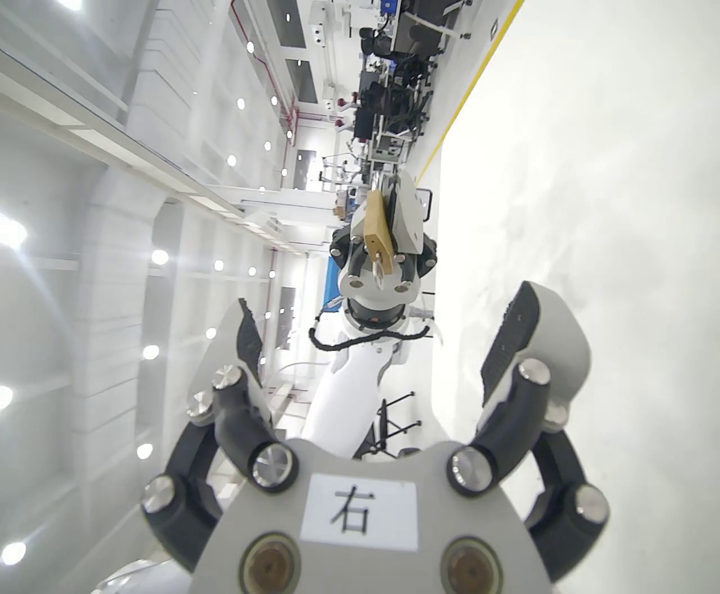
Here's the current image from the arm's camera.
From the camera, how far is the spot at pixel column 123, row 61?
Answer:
2.67 metres
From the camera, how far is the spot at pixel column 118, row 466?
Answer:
3.05 metres
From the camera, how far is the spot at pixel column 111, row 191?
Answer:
2.79 metres
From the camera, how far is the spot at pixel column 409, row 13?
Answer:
2.49 metres
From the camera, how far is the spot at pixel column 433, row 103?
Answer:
3.97 metres
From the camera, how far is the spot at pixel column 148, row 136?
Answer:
3.11 metres
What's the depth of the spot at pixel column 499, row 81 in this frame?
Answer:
0.36 metres
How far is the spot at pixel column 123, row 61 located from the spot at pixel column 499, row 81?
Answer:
4.38 metres
